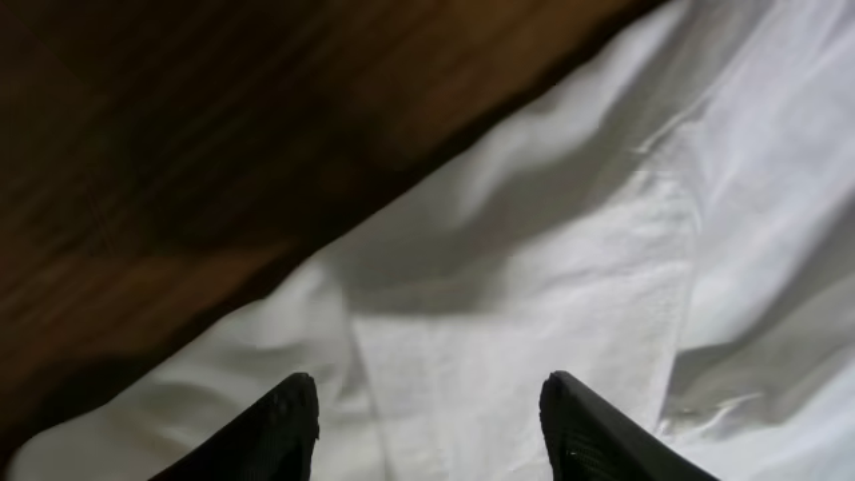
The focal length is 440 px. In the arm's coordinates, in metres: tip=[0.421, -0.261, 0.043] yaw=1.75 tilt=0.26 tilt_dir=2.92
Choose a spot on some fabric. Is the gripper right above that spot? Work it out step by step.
Fabric: at (621, 242)
Where the gripper would land: (414, 328)
Gap right in the picture ≈ 0.064 m
Gap up in the picture ≈ 0.025 m
Picture right, in the arm's axes = (cos(yaw), sin(yaw)) = (cos(1.75), sin(1.75)) = (-0.178, 0.984)
Picture up, in the arm's axes = (-sin(yaw), cos(yaw)) = (-0.984, -0.178)
Move = gap right * picture right + gap up * picture up = 0.064 * (-0.178, 0.984) + 0.025 * (-0.984, -0.178) = (-0.036, 0.059) m
Target = tip + move = (0.421, -0.261) + (-0.036, 0.059) = (0.385, -0.202) m
Length of the move = sqrt((-0.036)^2 + 0.059^2) = 0.069 m
Lined up (within 0.02 m)? 0.069 >= 0.02, so no
